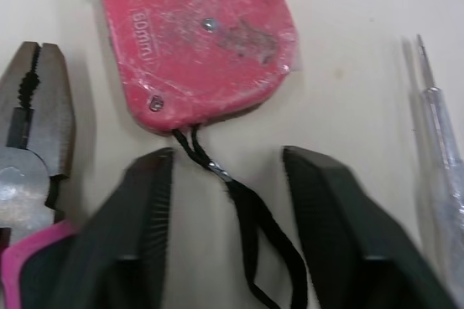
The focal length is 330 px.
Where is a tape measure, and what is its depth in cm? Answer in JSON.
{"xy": [197, 38], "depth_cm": 10.8}
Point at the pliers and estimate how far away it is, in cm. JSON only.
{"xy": [16, 146], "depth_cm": 8.9}
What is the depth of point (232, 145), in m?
0.109
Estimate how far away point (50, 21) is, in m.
0.121
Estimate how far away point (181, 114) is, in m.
0.101
